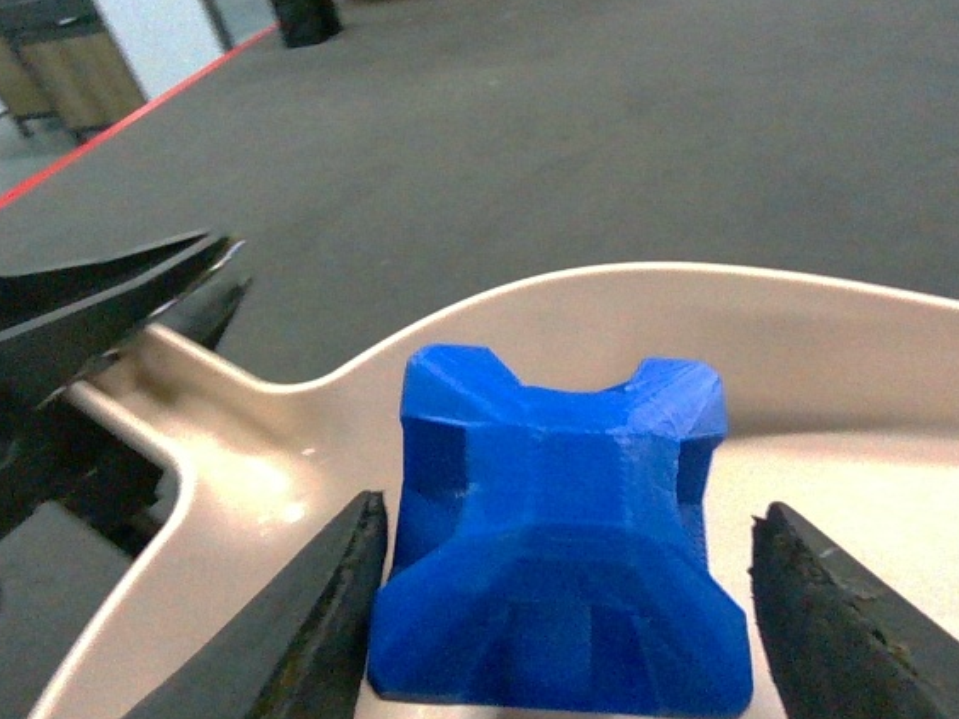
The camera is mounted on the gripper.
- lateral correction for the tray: right
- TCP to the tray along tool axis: 7.6cm
